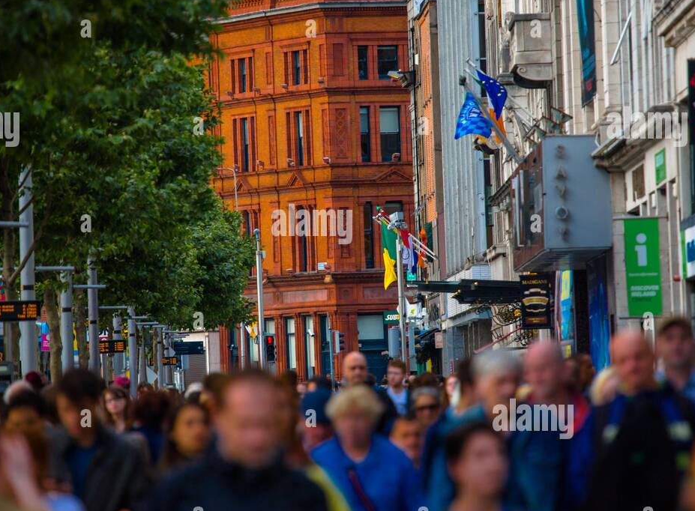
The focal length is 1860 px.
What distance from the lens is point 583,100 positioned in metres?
44.6

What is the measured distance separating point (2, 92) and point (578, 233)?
16.8 metres

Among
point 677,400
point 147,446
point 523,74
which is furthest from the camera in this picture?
point 523,74

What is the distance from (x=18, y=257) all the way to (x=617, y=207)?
552 inches

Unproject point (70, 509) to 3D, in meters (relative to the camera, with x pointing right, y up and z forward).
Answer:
(-1.19, -1.10, 8.00)

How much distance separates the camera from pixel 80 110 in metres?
26.0

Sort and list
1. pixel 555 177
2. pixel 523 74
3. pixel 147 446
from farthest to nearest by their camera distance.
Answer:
pixel 523 74
pixel 555 177
pixel 147 446

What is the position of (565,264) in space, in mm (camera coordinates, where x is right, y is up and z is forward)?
(5391, -232, 46174)

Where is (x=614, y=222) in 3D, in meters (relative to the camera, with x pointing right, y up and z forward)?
(5.79, 0.72, 40.56)

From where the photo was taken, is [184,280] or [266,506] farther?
[184,280]

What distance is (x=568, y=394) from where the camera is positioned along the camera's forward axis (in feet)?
29.9

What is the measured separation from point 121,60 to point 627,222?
1035 cm

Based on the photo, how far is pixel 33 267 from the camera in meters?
38.0

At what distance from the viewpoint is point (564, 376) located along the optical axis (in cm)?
900

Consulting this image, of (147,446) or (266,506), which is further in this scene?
(147,446)

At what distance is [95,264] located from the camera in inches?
1923

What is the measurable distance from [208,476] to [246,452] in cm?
23

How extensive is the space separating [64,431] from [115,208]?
29138 millimetres

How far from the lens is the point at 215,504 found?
6.70m

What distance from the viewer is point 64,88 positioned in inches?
658

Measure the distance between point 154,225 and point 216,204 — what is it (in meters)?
18.5

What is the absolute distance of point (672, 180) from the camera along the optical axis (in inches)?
1369
